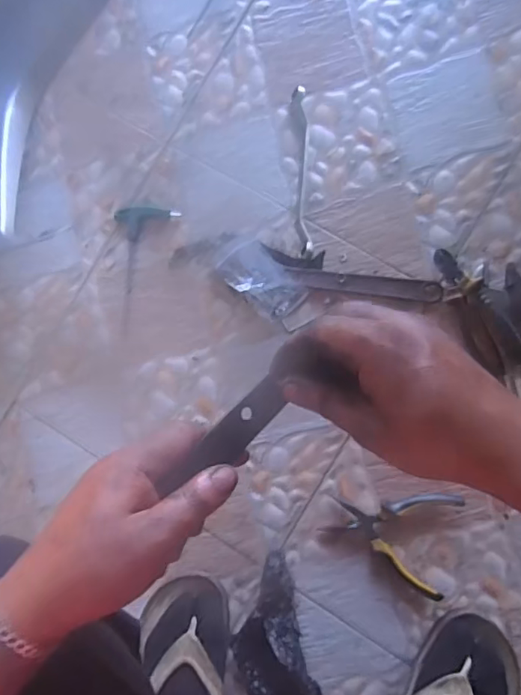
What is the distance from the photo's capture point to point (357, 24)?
71.5 centimetres

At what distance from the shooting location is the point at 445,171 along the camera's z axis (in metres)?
0.676

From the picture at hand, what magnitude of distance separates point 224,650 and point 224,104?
69.5 centimetres

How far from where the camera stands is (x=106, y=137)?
74.6 cm

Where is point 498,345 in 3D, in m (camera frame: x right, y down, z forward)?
(0.281, -0.002, 0.635)

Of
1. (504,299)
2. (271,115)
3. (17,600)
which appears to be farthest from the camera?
(271,115)

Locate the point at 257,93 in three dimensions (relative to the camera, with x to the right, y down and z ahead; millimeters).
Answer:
(-4, -335, 724)

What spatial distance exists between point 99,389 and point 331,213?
0.380 meters

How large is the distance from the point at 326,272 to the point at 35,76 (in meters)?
0.489

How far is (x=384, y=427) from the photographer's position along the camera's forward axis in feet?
0.918

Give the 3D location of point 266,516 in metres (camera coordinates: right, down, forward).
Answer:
(0.008, 0.210, 0.668)

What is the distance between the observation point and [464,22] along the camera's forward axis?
0.694m

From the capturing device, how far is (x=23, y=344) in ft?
2.386

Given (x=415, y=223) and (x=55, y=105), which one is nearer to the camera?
(x=415, y=223)

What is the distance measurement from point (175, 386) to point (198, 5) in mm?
516

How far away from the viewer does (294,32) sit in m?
0.724

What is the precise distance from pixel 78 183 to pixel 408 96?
0.450 metres

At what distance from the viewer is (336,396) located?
30.2 cm

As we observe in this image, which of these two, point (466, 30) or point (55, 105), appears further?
point (55, 105)

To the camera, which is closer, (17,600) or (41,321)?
(17,600)

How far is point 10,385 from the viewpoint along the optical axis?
28.63 inches

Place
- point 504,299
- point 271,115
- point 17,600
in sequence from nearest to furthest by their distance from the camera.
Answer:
1. point 17,600
2. point 504,299
3. point 271,115

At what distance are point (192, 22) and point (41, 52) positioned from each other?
0.701 ft
